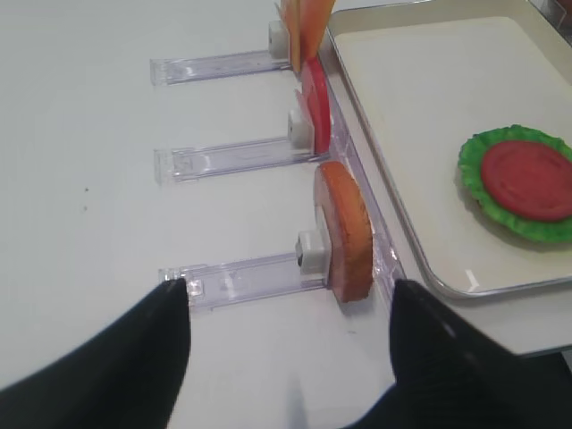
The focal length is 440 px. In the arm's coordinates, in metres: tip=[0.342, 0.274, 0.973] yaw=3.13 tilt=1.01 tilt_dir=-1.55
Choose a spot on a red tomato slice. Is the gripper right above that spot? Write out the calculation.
Red tomato slice: at (527, 176)
Going straight down, the gripper lands at: (301, 424)
Error right in the picture ≈ 0.190 m
Error up in the picture ≈ 0.176 m
Picture right, in the arm's axes = (cos(yaw), sin(yaw)) = (cos(3.13), sin(3.13)) = (-1.000, 0.012)
Picture up, in the arm's axes = (-sin(yaw), cos(yaw)) = (-0.012, -1.000)
Move = error right × picture right + error up × picture up = 0.190 × (-1.000, 0.012) + 0.176 × (-0.012, -1.000) = (-0.192, -0.174) m
Target = tip + move = (0.342, 0.274) + (-0.192, -0.174) = (0.150, 0.100) m
Length of the move = √((-0.192)² + (-0.174)²) = 0.259 m
Lined up (within 0.02 m)? 0.259 ≥ 0.02, so no
